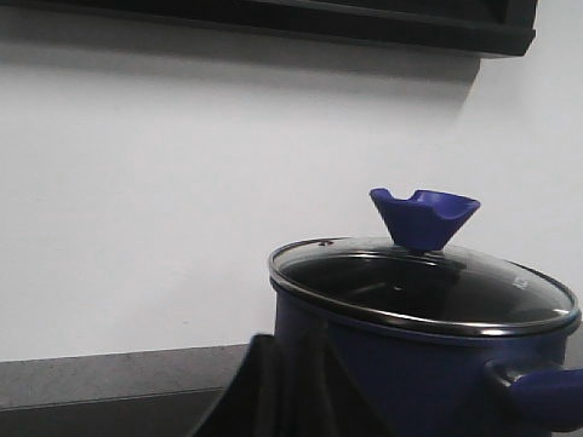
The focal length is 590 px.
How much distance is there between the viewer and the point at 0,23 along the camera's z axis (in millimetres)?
484

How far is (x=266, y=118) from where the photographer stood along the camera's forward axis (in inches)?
22.63

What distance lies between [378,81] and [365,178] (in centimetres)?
10.0

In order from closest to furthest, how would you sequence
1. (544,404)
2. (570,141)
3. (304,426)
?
(304,426), (544,404), (570,141)

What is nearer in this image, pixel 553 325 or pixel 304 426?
pixel 304 426

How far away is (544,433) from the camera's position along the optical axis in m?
0.281

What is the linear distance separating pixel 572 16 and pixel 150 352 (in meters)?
0.578

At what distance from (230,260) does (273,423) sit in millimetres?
509

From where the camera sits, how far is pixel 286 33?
20.10 inches

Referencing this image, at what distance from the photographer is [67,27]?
0.501 meters

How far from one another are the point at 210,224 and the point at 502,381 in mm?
367

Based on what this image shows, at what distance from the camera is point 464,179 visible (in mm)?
659

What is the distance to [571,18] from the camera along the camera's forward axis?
2.175 feet

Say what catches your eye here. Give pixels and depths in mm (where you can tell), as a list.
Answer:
- glass lid (423, 285)
- blue knob (426, 216): 312 mm
- pot (423, 377): 266 mm

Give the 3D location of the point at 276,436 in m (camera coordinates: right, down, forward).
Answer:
(-0.002, 0.032, 0.088)

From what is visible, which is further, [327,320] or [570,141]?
[570,141]

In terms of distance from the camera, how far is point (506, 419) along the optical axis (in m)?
0.264

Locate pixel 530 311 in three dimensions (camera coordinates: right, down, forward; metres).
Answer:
(0.110, 0.043, 0.278)
